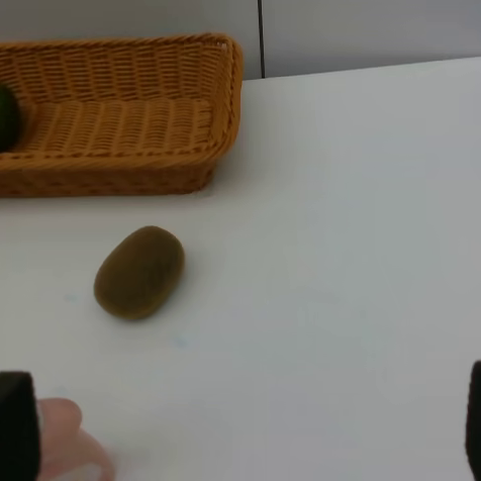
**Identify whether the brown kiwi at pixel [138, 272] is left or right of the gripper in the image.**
left

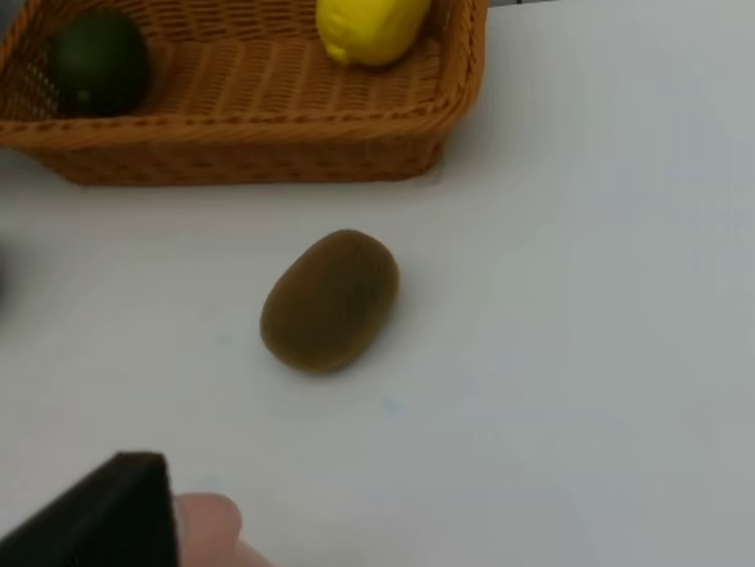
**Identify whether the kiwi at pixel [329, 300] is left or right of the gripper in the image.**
left

